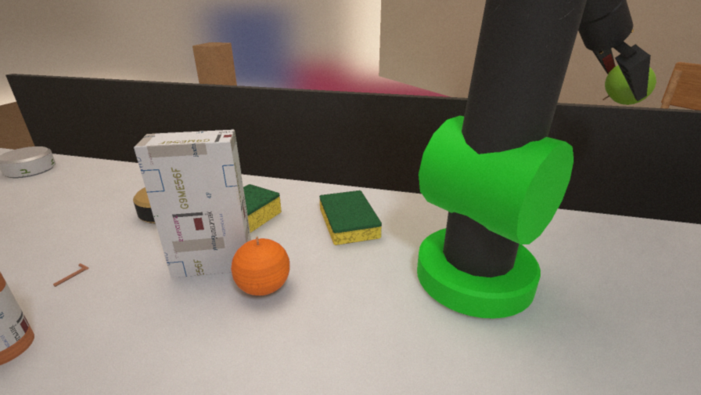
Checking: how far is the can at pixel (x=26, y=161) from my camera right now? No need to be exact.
Roughly 71 cm
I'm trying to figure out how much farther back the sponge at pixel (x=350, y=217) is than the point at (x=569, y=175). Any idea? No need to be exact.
Roughly 16 cm
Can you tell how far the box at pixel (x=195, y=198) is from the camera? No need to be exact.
Roughly 42 cm
